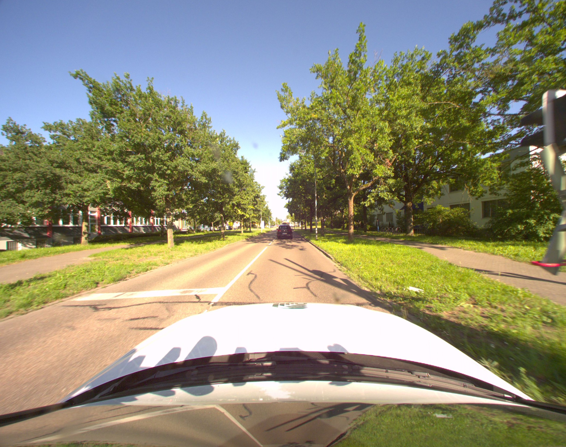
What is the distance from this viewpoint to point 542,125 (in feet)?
7.36

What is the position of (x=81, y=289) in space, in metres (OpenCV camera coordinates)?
(-5.28, 1.70, 5.43)

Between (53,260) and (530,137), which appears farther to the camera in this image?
(53,260)

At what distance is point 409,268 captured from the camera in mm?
6457

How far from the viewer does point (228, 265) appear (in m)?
8.54

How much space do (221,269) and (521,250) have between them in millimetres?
12708

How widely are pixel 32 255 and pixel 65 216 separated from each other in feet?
39.0

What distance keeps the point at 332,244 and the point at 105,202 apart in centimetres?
1631

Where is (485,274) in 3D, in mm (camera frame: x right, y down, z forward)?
(5594, 1457, 5959)

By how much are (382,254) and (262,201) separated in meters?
33.3

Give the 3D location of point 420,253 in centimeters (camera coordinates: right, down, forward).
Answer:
(594, 139, 940)

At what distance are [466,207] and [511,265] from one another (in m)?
21.3

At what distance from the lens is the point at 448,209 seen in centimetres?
2207

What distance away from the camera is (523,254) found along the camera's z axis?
8.35m

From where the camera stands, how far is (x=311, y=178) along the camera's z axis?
998 inches

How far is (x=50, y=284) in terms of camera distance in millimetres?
5774

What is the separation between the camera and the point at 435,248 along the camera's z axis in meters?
12.0

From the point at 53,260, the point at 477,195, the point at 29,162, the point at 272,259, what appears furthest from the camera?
the point at 477,195

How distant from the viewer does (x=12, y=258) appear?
10699 mm

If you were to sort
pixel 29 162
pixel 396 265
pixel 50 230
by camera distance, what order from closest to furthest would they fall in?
pixel 396 265
pixel 29 162
pixel 50 230

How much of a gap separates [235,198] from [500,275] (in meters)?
23.4

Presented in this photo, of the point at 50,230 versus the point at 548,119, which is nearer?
the point at 548,119

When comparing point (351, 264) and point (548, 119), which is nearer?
point (548, 119)
